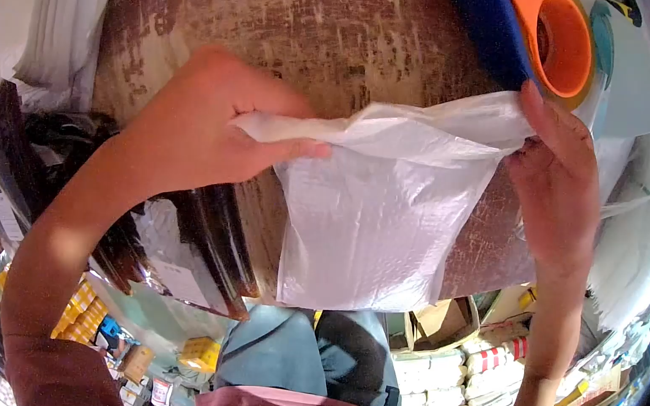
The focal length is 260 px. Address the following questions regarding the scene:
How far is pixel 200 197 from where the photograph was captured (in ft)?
0.554

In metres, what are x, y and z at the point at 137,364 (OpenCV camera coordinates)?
(-1.972, 1.835, 1.866)

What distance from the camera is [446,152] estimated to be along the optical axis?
6.66 inches

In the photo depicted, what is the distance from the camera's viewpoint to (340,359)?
45.9 cm

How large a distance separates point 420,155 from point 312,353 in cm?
42.4

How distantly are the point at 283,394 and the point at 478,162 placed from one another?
42.8 centimetres

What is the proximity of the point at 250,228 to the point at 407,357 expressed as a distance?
159.8cm

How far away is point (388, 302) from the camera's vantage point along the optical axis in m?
0.234

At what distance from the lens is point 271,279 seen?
11.23 inches

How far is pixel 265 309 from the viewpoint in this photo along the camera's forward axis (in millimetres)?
495

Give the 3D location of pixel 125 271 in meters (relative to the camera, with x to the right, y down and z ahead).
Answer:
(-0.226, 0.085, 0.227)

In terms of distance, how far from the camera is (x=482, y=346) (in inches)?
51.06

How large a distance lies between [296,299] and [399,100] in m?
0.222

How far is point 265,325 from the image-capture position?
0.465m

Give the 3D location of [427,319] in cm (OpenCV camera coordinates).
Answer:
(56.9, 65.0, 125.8)

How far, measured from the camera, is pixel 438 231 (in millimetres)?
178

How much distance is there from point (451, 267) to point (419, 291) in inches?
2.73
